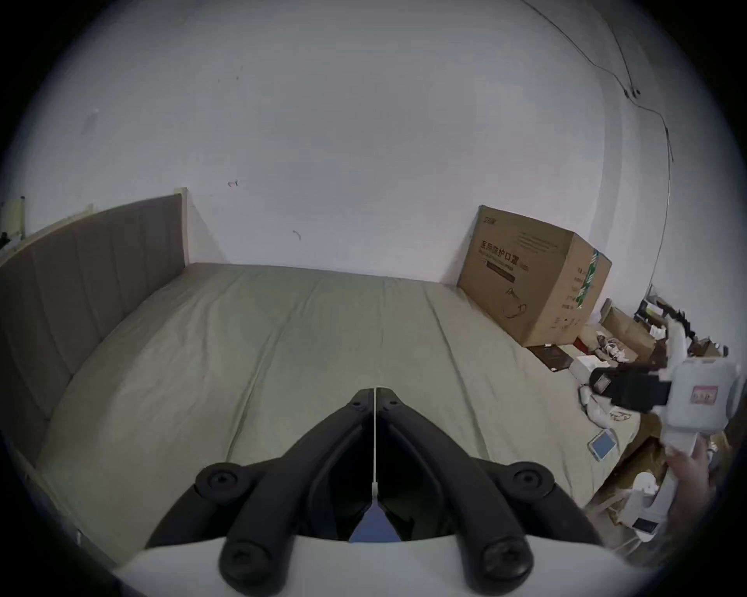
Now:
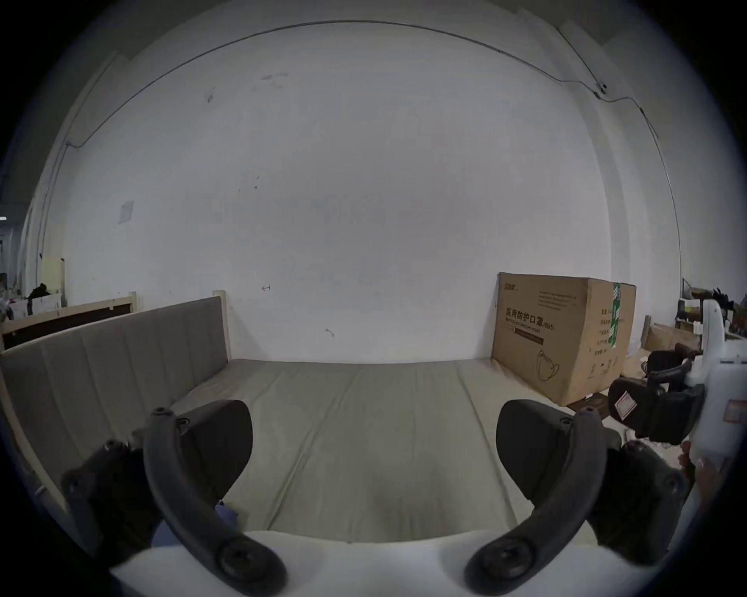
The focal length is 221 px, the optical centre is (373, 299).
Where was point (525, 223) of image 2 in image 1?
[518, 167]
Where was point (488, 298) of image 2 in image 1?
[465, 227]
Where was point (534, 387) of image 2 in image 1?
[499, 323]
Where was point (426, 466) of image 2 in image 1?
[395, 379]
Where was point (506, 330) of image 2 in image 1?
[478, 261]
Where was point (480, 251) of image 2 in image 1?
[467, 178]
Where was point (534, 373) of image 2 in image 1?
[500, 308]
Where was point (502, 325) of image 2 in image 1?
[474, 256]
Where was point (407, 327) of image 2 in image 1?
[379, 238]
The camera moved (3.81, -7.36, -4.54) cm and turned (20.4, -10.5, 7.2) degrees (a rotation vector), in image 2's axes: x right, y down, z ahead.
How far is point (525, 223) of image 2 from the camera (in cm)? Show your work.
Match in image 1: (518, 167)
Lens distortion: too large to triangulate
Depth by eye ~ 108.9 cm
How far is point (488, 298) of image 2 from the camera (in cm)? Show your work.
Match in image 1: (465, 227)
Lens distortion: too large to triangulate
Depth by eye ~ 113.9 cm
